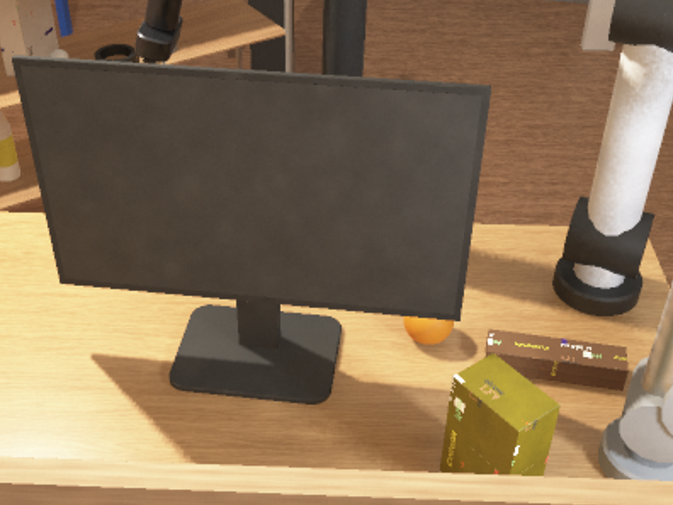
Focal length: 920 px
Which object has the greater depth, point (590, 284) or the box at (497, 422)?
point (590, 284)
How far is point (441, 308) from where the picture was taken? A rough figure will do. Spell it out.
one thousand one hundred seventy-six millimetres
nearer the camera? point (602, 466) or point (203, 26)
point (602, 466)
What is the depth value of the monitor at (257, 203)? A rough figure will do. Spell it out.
one thousand one hundred nine millimetres
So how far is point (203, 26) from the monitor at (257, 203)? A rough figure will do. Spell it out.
one thousand three hundred seventy-seven millimetres
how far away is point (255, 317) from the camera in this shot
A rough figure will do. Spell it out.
one thousand two hundred thirty-six millimetres
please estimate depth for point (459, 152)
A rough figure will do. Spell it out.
one thousand thirty-four millimetres
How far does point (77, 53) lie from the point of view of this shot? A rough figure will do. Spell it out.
two thousand two hundred twenty-three millimetres
